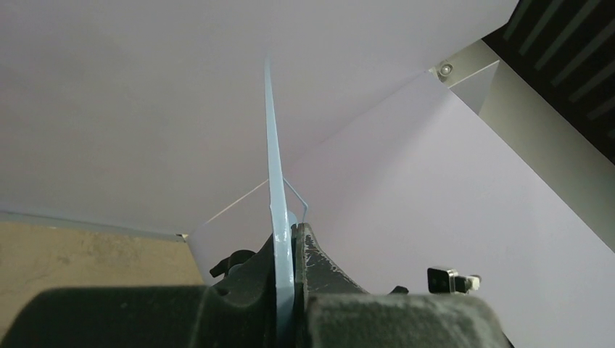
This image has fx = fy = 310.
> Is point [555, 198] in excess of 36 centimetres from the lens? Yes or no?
Yes.
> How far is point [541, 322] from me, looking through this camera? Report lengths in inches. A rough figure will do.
It's roughly 28 inches from the lens.
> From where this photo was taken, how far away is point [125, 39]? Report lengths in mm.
417 millimetres from the camera.
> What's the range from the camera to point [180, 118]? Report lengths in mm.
That's 584 millimetres.
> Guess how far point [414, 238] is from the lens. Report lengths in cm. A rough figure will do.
It's about 83 centimetres away.
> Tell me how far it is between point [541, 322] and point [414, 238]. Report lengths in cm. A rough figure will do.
About 33 centimetres.
